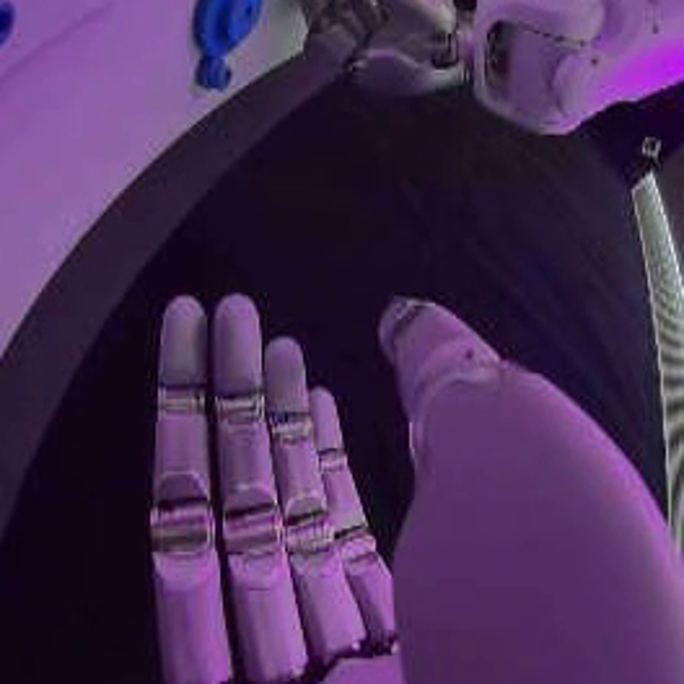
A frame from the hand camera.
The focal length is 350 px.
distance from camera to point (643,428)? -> About 1.003 meters from the camera.
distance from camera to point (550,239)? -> About 1.132 meters from the camera.
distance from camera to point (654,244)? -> About 1.676 meters from the camera.
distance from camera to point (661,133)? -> About 1.859 meters from the camera.
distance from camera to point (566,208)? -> About 1.311 meters from the camera.
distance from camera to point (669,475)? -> About 0.980 meters from the camera.
